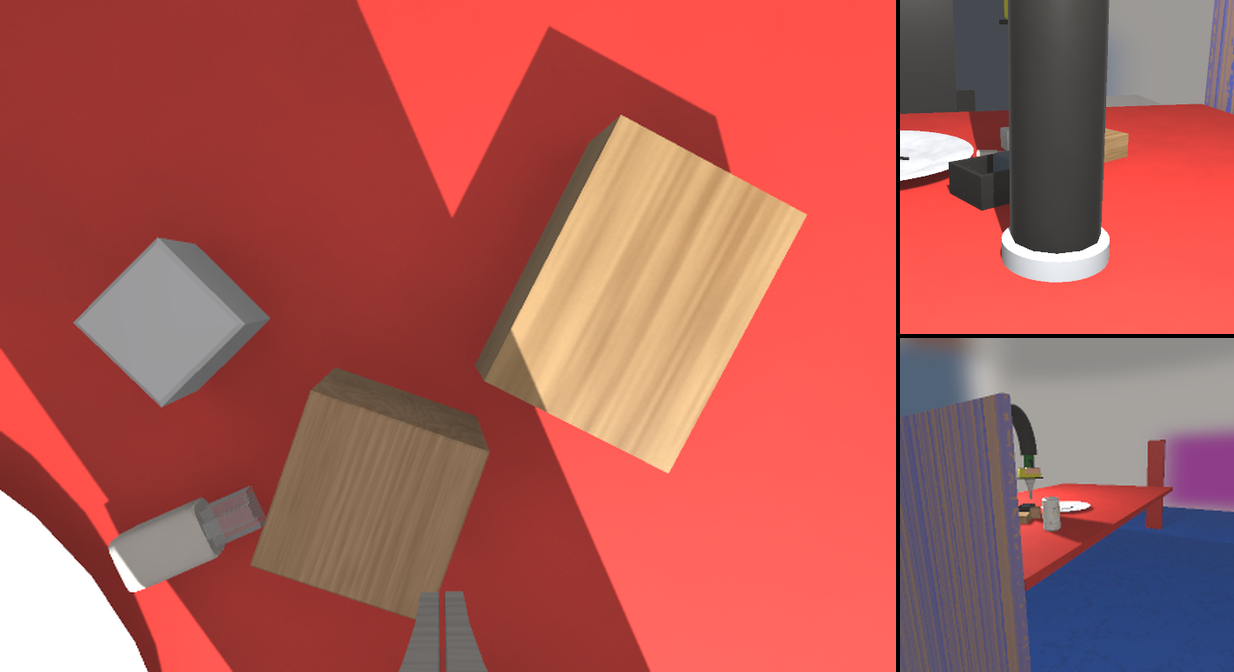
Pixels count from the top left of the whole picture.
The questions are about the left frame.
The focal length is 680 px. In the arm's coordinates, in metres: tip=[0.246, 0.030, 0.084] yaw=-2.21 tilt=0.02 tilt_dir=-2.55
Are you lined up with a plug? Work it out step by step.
Plug: at (184, 538)
Spot straight below the gripper: (438, 543)
Gap right in the picture ≈ -0.073 m
Gap up in the picture ≈ -0.009 m
Picture right, in the arm's axes = (cos(yaw), sin(yaw)) = (cos(-2.21), sin(-2.21)) = (-0.597, -0.803)
Picture up, in the arm's axes = (-sin(yaw), cos(yaw)) = (0.803, -0.597)
Move = gap right × picture right + gap up × picture up = -0.073 × (-0.597, -0.803) + (-0.009) × (0.803, -0.597) = (0.036, 0.064) m
New position = tip + move = (0.246, 0.030) + (0.036, 0.064) = (0.282, 0.094) m
Length of the move = √(0.036² + 0.064²) = 0.073 m
Lined up (within 0.02 m)? 0.073 ≥ 0.02, so no
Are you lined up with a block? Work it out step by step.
Block: at (638, 291)
Spot straight below the gripper: (438, 543)
Gap right in the picture ≈ 0.052 m
Gap up in the picture ≈ 0.060 m
Picture right, in the arm's axes = (cos(yaw), sin(yaw)) = (cos(-2.21), sin(-2.21)) = (-0.597, -0.803)
Picture up, in the arm's axes = (-sin(yaw), cos(yaw)) = (0.803, -0.597)
Move = gap right × picture right + gap up × picture up = 0.052 × (-0.597, -0.803) + 0.060 × (0.803, -0.597) = (0.017, -0.078) m
New position = tip + move = (0.246, 0.030) + (0.017, -0.078) = (0.263, -0.048) m
Length of the move = √(0.017² + (-0.078)²) = 0.080 m
Lined up (within 0.02 m)? 0.080 ≥ 0.02, so no
